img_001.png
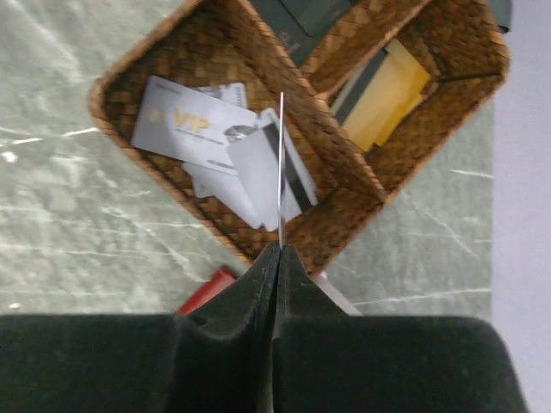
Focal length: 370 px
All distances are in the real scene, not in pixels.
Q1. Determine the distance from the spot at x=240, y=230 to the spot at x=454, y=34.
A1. 24.9 cm.

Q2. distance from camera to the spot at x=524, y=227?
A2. 40.1 cm.

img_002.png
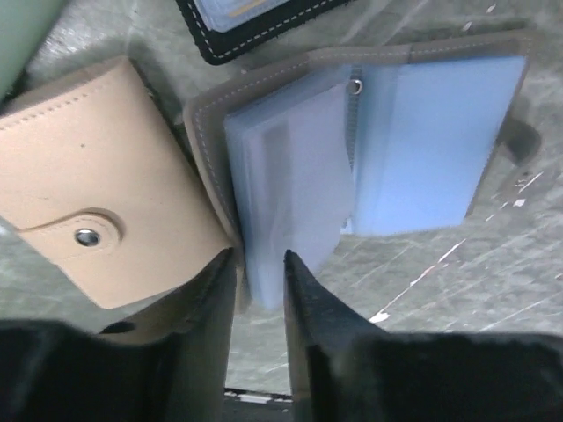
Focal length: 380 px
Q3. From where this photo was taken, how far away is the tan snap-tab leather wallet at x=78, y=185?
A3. 14.2 cm.

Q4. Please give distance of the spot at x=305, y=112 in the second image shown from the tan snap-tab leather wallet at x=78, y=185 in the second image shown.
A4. 9.0 cm.

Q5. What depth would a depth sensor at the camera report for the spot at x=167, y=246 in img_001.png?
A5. 31.5 cm.

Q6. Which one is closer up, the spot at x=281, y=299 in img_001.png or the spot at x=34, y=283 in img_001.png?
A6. The spot at x=281, y=299 in img_001.png.

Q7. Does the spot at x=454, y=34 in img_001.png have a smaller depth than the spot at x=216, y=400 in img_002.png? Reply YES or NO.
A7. NO.

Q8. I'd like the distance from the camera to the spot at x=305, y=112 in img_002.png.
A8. 13.9 cm.

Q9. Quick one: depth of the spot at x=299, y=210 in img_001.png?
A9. 34.0 cm.

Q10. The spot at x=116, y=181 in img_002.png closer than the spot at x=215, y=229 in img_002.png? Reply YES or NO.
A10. YES.

